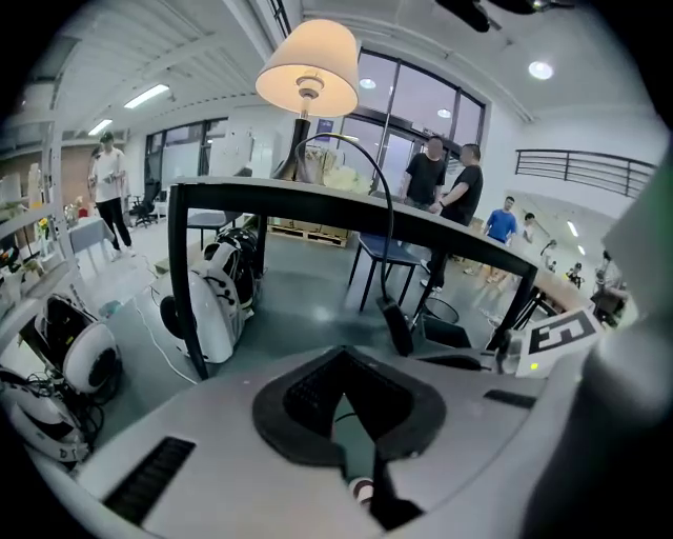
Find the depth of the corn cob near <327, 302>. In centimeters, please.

I can't tell, because I don't see any corn cob.

What's the camera's distance to the spot at pixel <226, 318>? In centimeters, please.

56.0 centimetres

Less than 200 centimetres between the lens and the spot at pixel <261, 236>? Return a boolean.

true

Find any tabletop. Give the pixel, then the depth in centimeters.

<346, 210>, 26.3 centimetres

